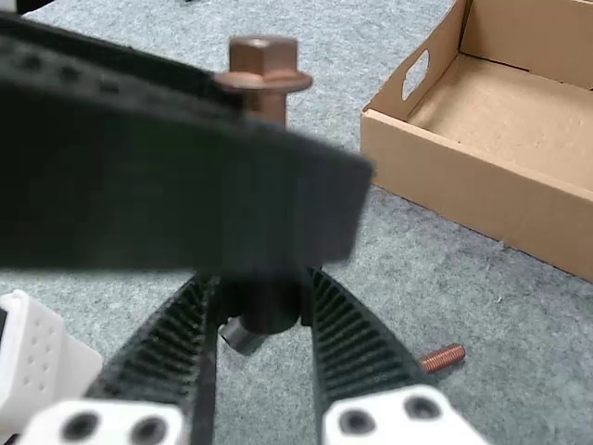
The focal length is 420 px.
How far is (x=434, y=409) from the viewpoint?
7.8 centimetres

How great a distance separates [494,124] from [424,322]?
18.1 cm

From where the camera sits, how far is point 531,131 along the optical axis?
1.070 feet

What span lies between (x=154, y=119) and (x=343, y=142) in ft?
0.953

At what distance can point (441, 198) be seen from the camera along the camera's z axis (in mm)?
276

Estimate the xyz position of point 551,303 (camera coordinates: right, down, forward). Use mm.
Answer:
(150, 50, 243)

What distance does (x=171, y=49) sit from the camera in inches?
18.90

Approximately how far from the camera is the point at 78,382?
0.209 m

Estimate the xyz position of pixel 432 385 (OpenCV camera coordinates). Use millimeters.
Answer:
(28, 33, 84)

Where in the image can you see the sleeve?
(242, 337)

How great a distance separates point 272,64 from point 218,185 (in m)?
0.032

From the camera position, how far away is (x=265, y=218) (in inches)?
3.54

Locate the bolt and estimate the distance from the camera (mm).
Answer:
(263, 69), 91 mm

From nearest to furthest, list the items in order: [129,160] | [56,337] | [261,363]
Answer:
[129,160]
[56,337]
[261,363]

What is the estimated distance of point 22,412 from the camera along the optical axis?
0.163 m

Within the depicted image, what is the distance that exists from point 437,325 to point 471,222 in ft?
0.241

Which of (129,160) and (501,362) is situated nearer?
(129,160)

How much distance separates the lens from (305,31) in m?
0.458
